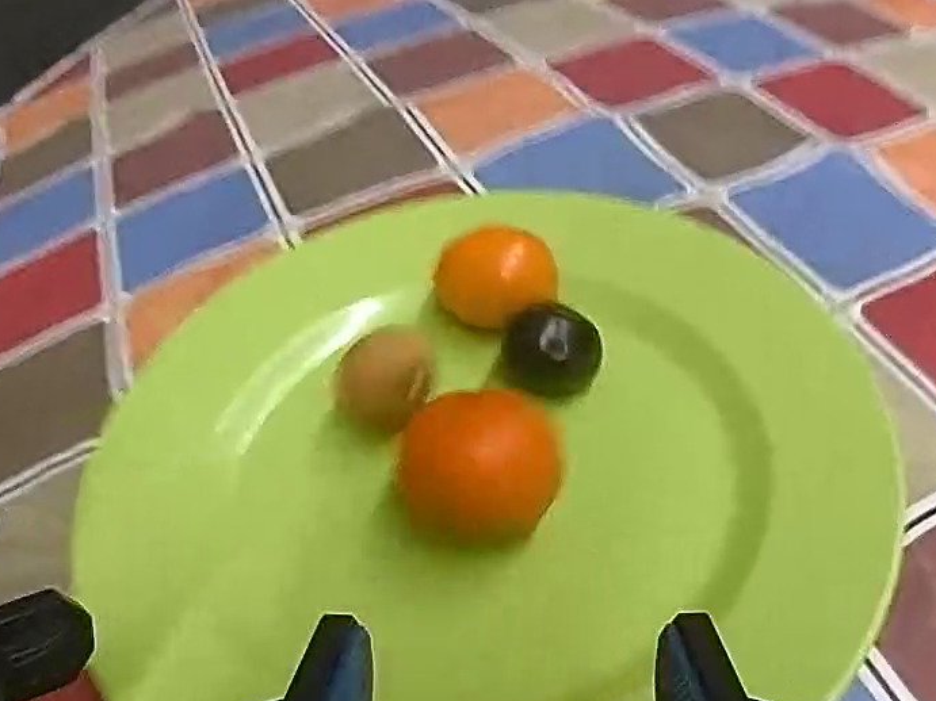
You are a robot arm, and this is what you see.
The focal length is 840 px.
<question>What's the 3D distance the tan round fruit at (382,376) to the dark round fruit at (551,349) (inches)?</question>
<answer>Estimated: 2 in.</answer>
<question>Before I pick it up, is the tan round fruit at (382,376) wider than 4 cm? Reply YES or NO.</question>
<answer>NO</answer>
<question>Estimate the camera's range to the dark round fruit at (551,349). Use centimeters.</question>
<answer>Roughly 23 cm from the viewpoint.</answer>
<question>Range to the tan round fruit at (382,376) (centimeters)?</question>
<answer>Approximately 22 cm.</answer>
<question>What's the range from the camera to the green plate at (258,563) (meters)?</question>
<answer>Close to 0.21 m.</answer>
